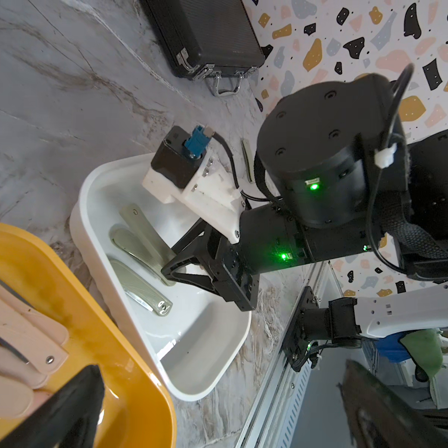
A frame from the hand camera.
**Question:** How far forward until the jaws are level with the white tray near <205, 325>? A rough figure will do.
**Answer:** The white tray near <205, 325>: 200 millimetres.

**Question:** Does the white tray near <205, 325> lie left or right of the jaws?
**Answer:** Going by the photo, left.

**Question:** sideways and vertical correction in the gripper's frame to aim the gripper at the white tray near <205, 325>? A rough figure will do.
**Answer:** Move the gripper 24 millimetres left and 182 millimetres down.

